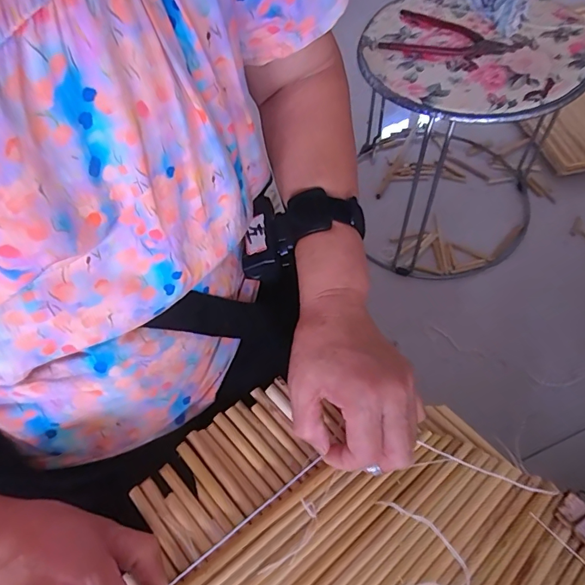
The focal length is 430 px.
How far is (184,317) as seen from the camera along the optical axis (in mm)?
314

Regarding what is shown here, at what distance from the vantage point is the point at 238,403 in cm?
35.5

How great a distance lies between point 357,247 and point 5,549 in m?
0.287

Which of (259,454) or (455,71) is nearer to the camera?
(259,454)

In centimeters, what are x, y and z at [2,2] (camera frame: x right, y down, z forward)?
(-10.1, -10.1, 14.6)

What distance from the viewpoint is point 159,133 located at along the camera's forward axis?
0.702ft

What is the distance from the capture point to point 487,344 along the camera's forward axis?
0.689 m

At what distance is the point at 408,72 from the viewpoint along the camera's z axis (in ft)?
1.746

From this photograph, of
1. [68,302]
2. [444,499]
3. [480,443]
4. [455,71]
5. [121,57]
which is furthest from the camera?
[455,71]

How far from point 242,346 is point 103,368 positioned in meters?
0.119

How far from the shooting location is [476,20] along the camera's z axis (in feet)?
1.881

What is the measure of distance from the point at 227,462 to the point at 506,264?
2.095 ft

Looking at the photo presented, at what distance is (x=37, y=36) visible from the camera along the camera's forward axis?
0.522 ft

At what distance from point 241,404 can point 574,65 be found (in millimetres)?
551

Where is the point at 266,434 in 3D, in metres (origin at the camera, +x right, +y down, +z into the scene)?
(-0.021, 0.112, 0.342)

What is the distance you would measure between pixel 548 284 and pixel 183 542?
70.1 centimetres

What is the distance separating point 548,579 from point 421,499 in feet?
0.307

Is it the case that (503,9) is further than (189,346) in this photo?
Yes

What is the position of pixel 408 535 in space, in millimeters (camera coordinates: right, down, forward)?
(80, 167, 303)

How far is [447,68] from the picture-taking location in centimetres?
52.9

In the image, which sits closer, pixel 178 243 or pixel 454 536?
pixel 178 243

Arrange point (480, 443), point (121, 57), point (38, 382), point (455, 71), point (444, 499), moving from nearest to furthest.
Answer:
point (121, 57), point (38, 382), point (444, 499), point (480, 443), point (455, 71)

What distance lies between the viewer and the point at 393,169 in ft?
2.900
